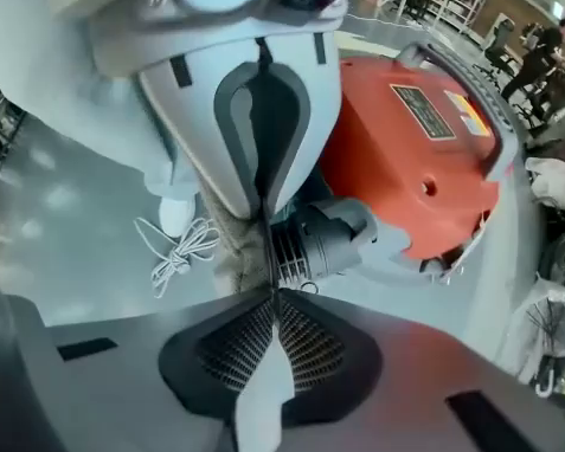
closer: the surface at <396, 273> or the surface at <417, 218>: the surface at <417, 218>
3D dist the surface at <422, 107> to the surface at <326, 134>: 9.4cm
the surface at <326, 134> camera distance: 10.9cm
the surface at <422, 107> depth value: 10.7cm
